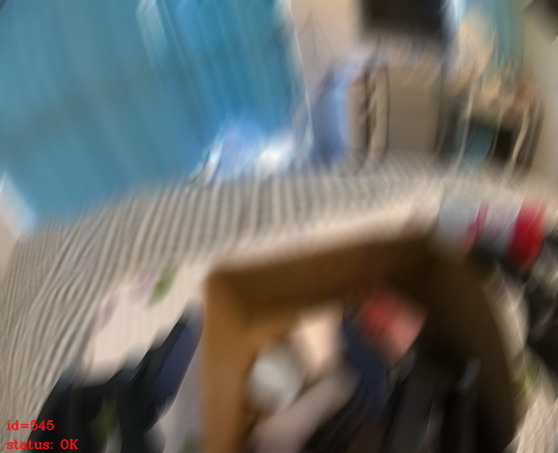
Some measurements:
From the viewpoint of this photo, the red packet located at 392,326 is 7.8 inches away.
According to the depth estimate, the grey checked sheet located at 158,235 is 13.5 inches from the camera.
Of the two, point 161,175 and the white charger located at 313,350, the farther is point 161,175.
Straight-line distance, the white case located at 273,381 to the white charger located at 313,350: 1.9 inches.
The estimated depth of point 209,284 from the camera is 6.5 inches.
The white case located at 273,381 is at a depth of 7.2 inches.
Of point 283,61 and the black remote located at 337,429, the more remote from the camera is point 283,61.
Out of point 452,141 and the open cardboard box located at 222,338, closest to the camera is the open cardboard box located at 222,338.
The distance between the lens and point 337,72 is 58.0 inches.
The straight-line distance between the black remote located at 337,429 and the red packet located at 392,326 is 4.3 inches.
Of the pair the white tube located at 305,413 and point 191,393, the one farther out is point 191,393.
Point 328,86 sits 61.8 inches from the camera.
